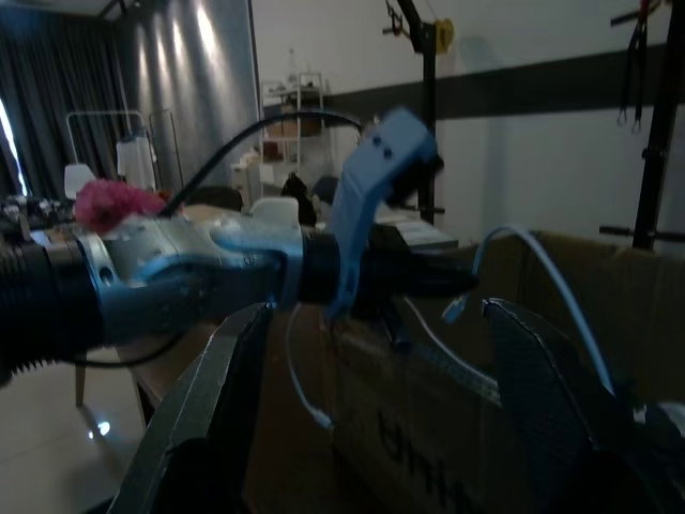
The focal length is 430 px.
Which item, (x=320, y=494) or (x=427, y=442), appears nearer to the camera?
(x=427, y=442)

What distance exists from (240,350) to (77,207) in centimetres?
116.0

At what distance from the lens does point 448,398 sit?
23.9cm

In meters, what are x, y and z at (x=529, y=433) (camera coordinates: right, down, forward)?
(0.037, 0.035, 0.084)

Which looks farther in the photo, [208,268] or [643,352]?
[643,352]

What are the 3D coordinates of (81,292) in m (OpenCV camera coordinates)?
(-0.124, 0.020, 0.207)

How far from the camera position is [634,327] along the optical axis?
438mm

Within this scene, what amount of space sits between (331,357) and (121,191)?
34.38 inches

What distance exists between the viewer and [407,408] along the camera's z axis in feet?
0.92

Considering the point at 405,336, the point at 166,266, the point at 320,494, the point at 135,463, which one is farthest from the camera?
the point at 320,494

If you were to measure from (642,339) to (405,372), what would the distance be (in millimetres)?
309

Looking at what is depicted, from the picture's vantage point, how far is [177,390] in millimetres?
73

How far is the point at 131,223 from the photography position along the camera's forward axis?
0.783 ft

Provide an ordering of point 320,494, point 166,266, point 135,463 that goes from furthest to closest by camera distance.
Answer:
point 320,494 > point 166,266 > point 135,463

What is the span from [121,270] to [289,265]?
8.9cm

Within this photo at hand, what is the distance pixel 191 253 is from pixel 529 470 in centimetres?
19.0

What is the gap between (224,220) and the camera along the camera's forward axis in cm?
26.3

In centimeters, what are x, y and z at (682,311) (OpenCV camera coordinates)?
(31.7, 5.5, 40.2)

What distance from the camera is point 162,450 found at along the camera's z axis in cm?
6.3

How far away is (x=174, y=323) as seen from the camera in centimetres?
23.4

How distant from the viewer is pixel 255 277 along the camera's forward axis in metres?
0.25

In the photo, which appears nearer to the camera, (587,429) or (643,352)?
(587,429)
